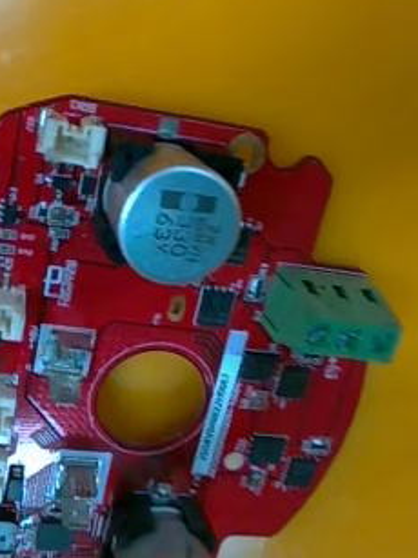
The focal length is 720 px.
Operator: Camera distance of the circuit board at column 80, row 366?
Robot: 10.8 cm
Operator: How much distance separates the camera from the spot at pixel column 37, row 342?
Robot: 10.6 cm
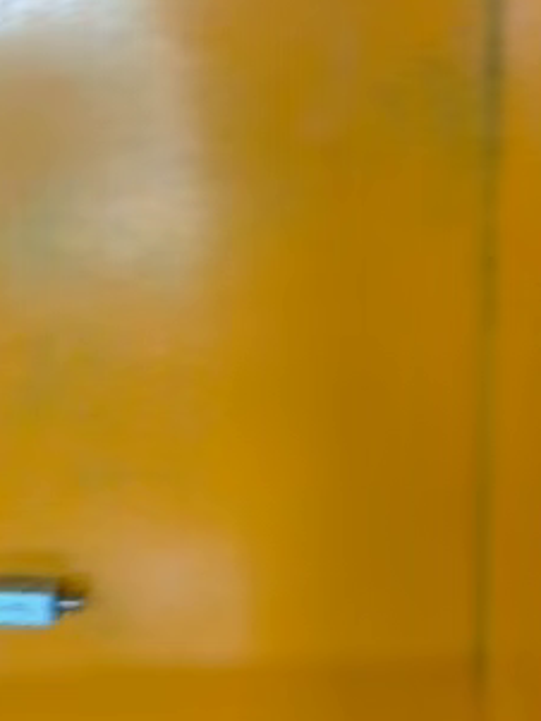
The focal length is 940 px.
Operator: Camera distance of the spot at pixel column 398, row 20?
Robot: 24.2 cm
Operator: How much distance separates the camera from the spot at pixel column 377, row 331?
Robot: 26.0 cm
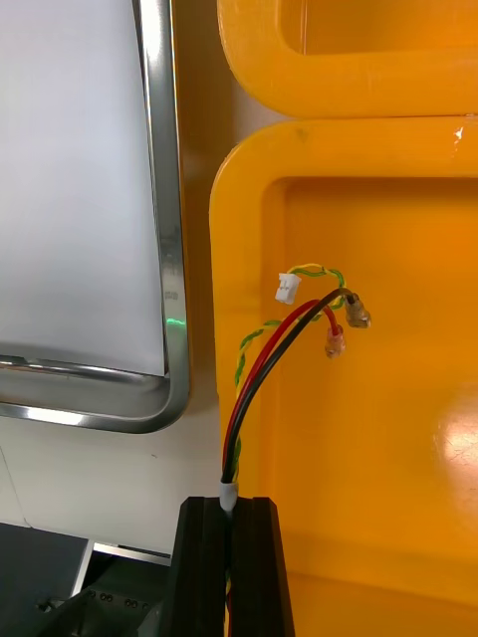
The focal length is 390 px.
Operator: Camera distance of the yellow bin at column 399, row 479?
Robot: 22.9 cm
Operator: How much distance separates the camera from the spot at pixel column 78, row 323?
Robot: 22.9 cm
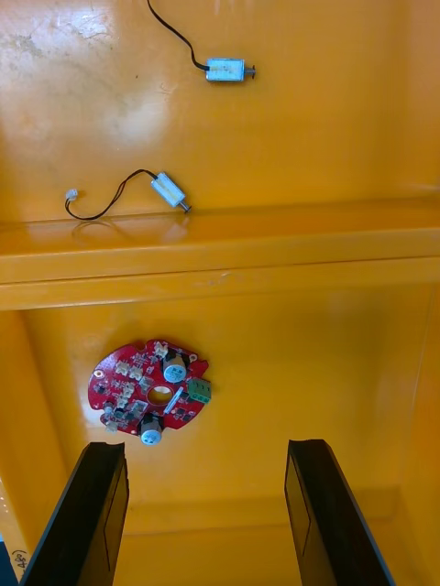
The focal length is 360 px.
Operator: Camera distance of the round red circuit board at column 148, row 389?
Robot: 27.1 cm
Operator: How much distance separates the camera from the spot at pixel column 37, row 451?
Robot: 27.3 cm
